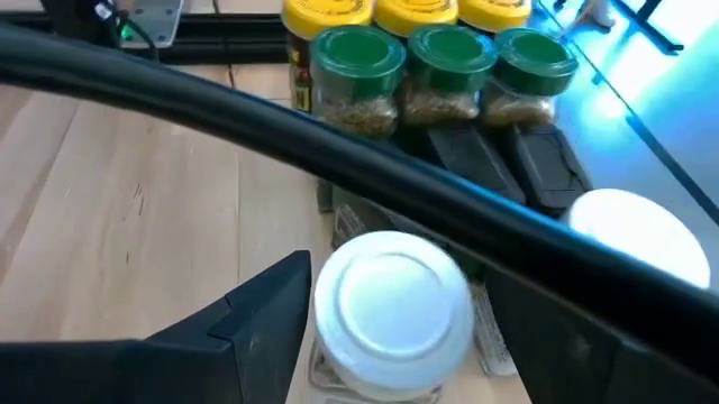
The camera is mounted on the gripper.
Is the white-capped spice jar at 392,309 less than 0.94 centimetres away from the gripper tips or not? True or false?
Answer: False
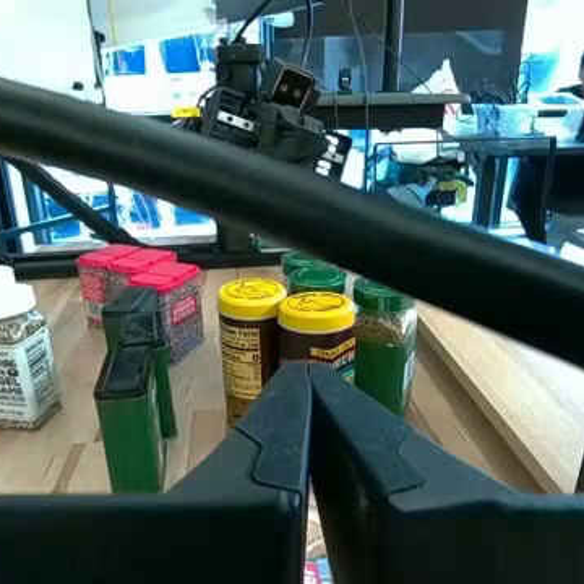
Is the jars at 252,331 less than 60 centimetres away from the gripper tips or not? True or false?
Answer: True
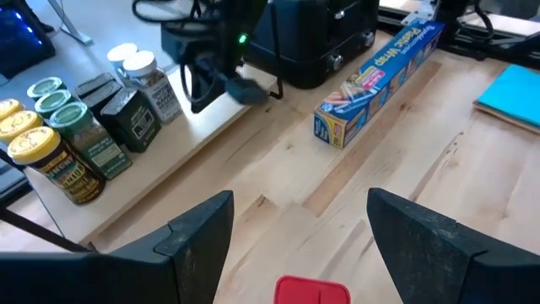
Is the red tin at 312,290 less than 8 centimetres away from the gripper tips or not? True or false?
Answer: False
